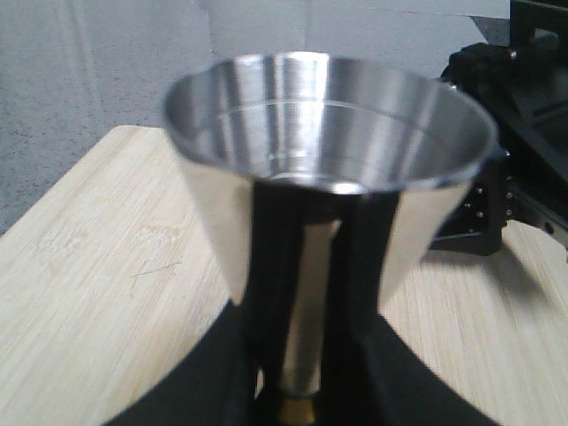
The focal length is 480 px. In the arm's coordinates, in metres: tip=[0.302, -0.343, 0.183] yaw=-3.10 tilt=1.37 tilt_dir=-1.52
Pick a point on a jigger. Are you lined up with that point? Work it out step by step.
Jigger: pixel (327, 164)
Going straight down, the gripper lands at: (299, 316)
Offset right in the picture ≈ 0.005 m
Offset up in the picture ≈ -0.002 m
Picture right, in the arm's axes = (cos(yaw), sin(yaw)) = (cos(-3.10), sin(-3.10)) = (-0.999, -0.042)
Picture up, in the arm's axes = (-sin(yaw), cos(yaw)) = (0.042, -0.999)
Move = offset right * picture right + offset up * picture up = 0.005 * (-0.999, -0.042) + (-0.002) * (0.042, -0.999) = (-0.005, 0.002) m
Target = tip + move = (0.302, -0.343) + (-0.005, 0.002) = (0.297, -0.341) m
Distance to move = sqrt((-0.005)^2 + 0.002^2) = 0.005 m
Lined up (within 0.02 m)? 0.005 < 0.02, so yes
